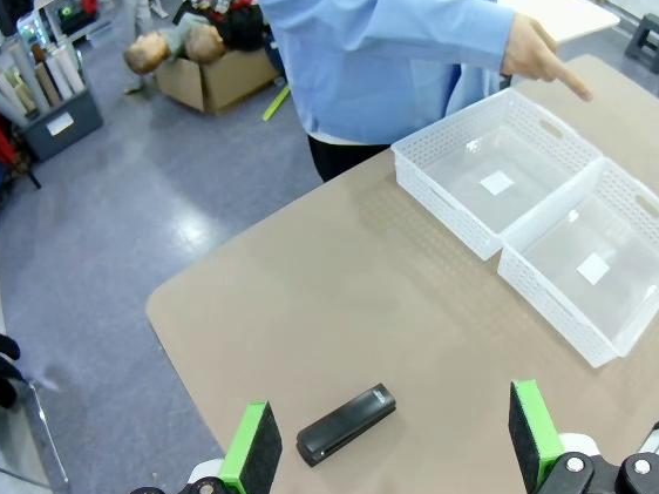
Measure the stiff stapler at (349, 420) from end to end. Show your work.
True span: about 11.8 cm
Opposite edges: (299, 453), (391, 394)
Span in the image = sqrt((391 - 299)^2 + (453 - 394)^2) = 109 px
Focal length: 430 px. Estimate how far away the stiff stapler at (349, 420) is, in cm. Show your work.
Depth = focal length * true span / span in the image = 430 * 11.8 / 109 = 46.6 cm
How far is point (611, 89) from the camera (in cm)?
83.3
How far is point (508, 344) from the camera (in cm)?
52.3
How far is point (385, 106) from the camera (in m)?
0.687
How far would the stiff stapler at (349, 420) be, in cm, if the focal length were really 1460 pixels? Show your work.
Depth = focal length * true span / span in the image = 1460 * 11.8 / 109 = 158.1 cm
